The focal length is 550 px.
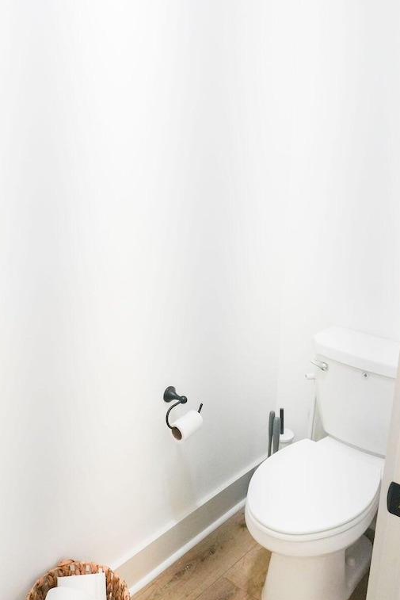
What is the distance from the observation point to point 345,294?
2.01m

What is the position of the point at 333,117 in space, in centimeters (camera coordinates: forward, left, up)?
(194, -46, 63)

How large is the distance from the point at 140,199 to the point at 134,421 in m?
0.67

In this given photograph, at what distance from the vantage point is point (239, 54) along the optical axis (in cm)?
174

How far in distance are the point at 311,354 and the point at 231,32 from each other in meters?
1.19

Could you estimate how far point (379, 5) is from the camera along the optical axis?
1764 millimetres

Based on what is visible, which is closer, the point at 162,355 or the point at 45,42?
the point at 45,42

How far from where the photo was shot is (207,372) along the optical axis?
1939 millimetres

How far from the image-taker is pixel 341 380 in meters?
1.90

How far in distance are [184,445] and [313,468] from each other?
0.44 meters

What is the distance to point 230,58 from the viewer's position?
67.3 inches

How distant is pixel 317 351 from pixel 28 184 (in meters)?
1.15

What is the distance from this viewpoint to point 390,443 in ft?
2.68

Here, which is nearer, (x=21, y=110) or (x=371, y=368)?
(x=21, y=110)

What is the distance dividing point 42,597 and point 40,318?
792 millimetres

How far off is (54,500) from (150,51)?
1.24 meters

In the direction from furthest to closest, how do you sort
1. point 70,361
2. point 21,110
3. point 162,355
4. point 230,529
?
point 230,529 → point 162,355 → point 70,361 → point 21,110

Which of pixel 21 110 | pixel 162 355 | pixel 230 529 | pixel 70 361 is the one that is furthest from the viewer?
pixel 230 529

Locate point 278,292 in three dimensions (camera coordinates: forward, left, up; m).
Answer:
(2.18, -0.31, 0.03)

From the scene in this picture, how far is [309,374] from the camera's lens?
213cm

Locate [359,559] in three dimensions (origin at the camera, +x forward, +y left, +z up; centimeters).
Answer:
(192, -56, -91)

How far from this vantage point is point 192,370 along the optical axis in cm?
186

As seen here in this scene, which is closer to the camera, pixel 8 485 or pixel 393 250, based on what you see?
pixel 8 485
